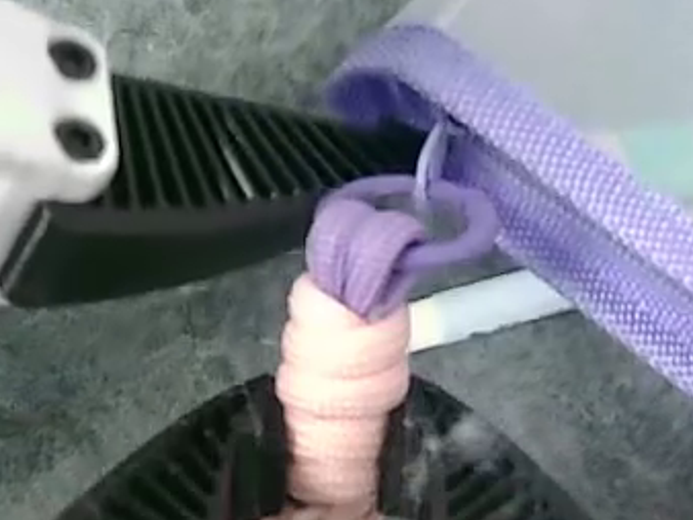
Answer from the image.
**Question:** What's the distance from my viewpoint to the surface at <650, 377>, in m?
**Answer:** 0.213 m

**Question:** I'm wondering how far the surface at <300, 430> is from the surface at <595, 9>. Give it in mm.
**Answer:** 150 mm

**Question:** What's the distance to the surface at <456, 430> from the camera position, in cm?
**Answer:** 11.7 cm

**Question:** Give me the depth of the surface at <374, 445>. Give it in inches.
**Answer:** 4.9 in

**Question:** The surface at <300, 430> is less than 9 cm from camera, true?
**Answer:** no

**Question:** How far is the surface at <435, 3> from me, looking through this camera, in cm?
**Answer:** 22.9 cm

